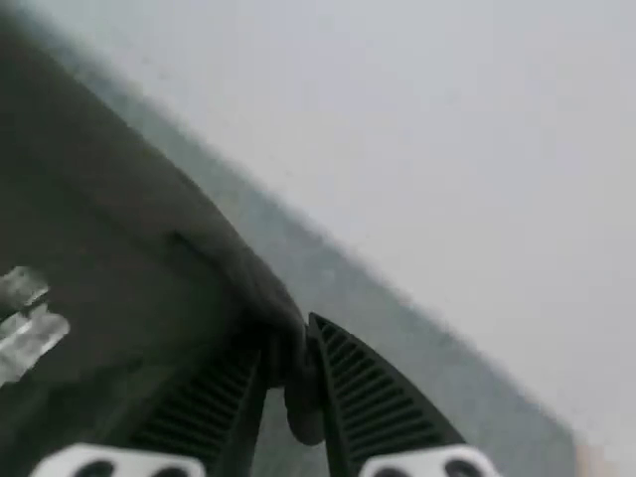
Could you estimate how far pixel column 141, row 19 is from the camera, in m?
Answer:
0.290 m
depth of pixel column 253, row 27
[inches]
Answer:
11.3 in
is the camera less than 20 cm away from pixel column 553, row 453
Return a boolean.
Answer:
false
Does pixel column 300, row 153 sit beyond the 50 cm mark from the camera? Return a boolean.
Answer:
false
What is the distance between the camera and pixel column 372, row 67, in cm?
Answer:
28.9 cm
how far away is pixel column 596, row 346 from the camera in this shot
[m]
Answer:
0.391 m
